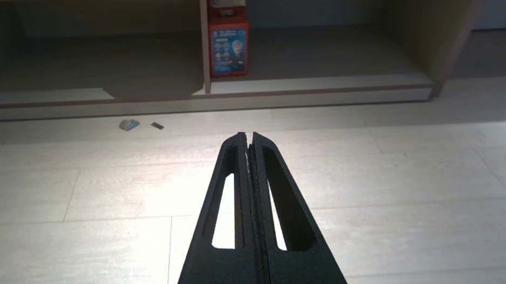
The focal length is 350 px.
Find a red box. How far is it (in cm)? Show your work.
Pixel: (229, 23)
Edges: (228, 8), (230, 76)
Apparent size = sqrt((230 - 228)**2 + (76 - 8)**2) = 68 px
True size ~ 22.6 cm
Depth = focal length * true size / apparent size = 350 * 22.6 / 68 = 116.3 cm
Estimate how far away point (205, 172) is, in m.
1.021
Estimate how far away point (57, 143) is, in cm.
112.2
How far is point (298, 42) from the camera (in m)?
1.423
